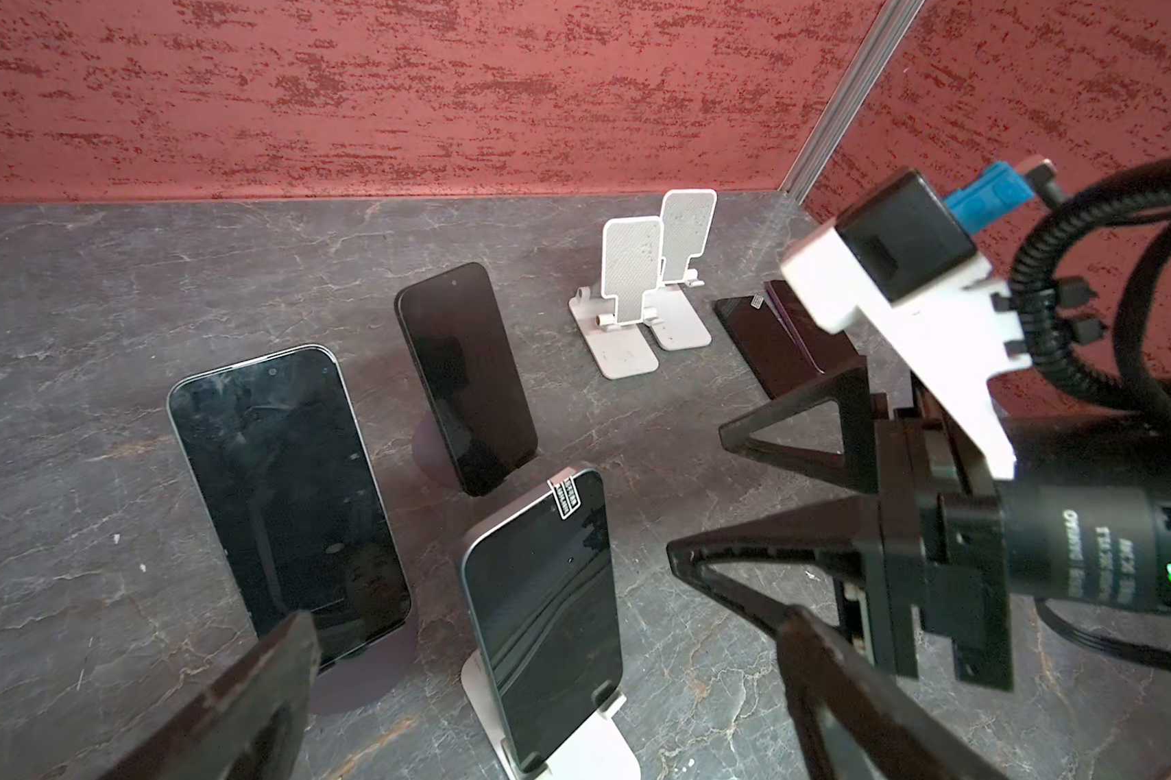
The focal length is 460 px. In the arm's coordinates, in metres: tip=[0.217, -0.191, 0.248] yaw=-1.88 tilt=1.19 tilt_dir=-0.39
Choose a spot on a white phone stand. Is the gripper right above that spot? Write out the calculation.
White phone stand: at (627, 285)
Going straight down, the gripper lands at: (469, 748)
Offset right in the picture ≈ 0.116 m
Offset up in the picture ≈ 0.330 m
Picture right, in the arm's axes = (cos(yaw), sin(yaw)) = (cos(-1.88), sin(-1.88)) = (-0.304, -0.953)
Picture up, in the arm's axes = (-sin(yaw), cos(yaw)) = (0.953, -0.304)
Move = offset right × picture right + offset up × picture up = 0.116 × (-0.304, -0.953) + 0.330 × (0.953, -0.304) = (0.279, -0.211) m
Target = tip + move = (0.217, -0.191) + (0.279, -0.211) = (0.496, -0.402) m
Length of the move = √(0.279² + (-0.211)²) = 0.350 m
Lined up (within 0.02 m)? 0.350 ≥ 0.02, so no
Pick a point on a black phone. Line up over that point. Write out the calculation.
Black phone: at (535, 554)
Going straight down, the gripper lands at: (469, 748)
Offset right in the picture ≈ 0.014 m
Offset up in the picture ≈ 0.049 m
Picture right, in the arm's axes = (cos(yaw), sin(yaw)) = (cos(-1.88), sin(-1.88)) = (-0.304, -0.953)
Picture up, in the arm's axes = (-sin(yaw), cos(yaw)) = (0.953, -0.304)
Move = offset right × picture right + offset up × picture up = 0.014 × (-0.304, -0.953) + 0.049 × (0.953, -0.304) = (0.042, -0.028) m
Target = tip + move = (0.217, -0.191) + (0.042, -0.028) = (0.259, -0.219) m
Length of the move = √(0.042² + (-0.028)²) = 0.050 m
Lined up to begin with (within 0.02 m)? 0.050 ≥ 0.02, so no
